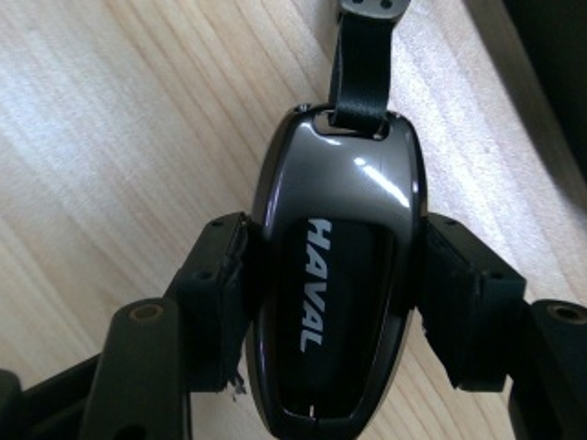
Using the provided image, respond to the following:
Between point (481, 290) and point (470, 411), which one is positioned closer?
point (481, 290)

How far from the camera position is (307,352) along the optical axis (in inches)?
3.47

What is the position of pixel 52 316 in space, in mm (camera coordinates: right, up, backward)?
(-82, -33, -135)

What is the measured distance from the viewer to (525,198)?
0.124 m

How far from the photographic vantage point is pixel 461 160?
0.121 m

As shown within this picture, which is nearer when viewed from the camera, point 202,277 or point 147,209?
point 202,277

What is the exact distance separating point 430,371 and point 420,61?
10.2 centimetres

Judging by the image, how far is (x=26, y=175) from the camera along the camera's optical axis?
0.405 ft

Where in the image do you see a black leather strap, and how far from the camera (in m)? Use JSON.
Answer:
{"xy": [362, 63], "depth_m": 0.079}

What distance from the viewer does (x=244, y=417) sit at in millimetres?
143

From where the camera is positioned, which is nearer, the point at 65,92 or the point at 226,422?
the point at 65,92

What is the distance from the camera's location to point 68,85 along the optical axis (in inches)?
4.60

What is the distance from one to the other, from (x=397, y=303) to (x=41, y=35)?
122mm

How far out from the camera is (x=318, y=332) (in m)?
0.087

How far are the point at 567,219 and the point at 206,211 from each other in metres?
0.114

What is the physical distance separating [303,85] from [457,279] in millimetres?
71

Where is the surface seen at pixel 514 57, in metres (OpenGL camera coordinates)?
(0.064, 0.047, -0.114)

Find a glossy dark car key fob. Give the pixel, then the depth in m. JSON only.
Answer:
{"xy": [345, 184], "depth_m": 0.081}

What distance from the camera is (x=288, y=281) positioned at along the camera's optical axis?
85 mm
